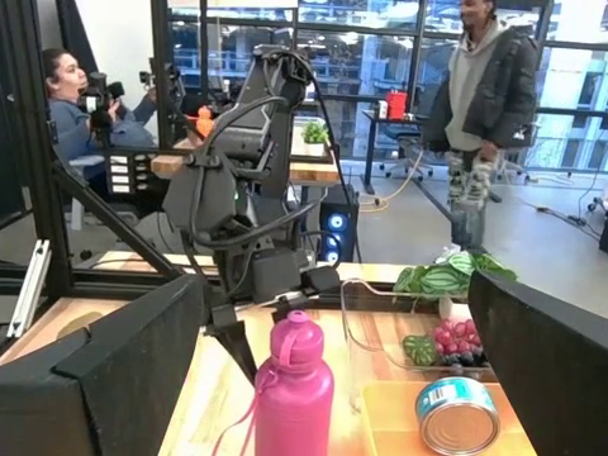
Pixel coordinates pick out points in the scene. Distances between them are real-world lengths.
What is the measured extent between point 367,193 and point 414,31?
1.681 metres

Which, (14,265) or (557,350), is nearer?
(557,350)

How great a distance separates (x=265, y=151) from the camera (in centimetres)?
42.6

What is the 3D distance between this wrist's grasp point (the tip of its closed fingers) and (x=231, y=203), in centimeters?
25.6

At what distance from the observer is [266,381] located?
0.382 meters

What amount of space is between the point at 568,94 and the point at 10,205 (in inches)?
213.86

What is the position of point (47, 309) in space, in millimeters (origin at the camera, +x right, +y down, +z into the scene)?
(-416, 132, 666)

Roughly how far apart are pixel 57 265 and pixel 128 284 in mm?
117

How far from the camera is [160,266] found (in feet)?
2.274

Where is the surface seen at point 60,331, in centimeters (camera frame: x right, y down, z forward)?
(-36.5, 15.4, 61.5)

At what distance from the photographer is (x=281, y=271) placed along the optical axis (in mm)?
388

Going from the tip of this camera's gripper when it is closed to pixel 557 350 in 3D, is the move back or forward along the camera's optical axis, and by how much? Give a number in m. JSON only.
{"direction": "back", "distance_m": 0.034}

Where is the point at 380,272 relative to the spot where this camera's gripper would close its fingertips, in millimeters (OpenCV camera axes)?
(149, 76, 755)

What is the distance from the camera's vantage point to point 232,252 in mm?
387

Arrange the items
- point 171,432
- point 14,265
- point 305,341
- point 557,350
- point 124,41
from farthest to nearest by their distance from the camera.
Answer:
point 124,41 → point 14,265 → point 171,432 → point 305,341 → point 557,350

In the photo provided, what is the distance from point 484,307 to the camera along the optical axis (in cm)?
10.0

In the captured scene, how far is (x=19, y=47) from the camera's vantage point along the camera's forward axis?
0.560 m

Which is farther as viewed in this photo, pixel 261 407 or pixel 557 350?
pixel 261 407

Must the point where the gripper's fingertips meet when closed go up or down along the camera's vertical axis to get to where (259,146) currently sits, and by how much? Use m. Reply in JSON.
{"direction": "up", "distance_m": 0.100}

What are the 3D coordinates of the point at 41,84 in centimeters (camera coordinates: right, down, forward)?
(-37.9, -20.7, 58.8)

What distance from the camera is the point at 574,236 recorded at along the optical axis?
3.541 meters

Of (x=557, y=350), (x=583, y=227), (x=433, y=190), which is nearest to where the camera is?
(x=557, y=350)

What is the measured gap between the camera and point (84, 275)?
740 mm

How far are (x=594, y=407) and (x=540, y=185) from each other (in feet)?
18.127

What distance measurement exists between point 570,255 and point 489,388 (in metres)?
3.280

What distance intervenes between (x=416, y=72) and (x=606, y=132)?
2297mm

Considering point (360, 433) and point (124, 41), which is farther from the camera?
point (124, 41)
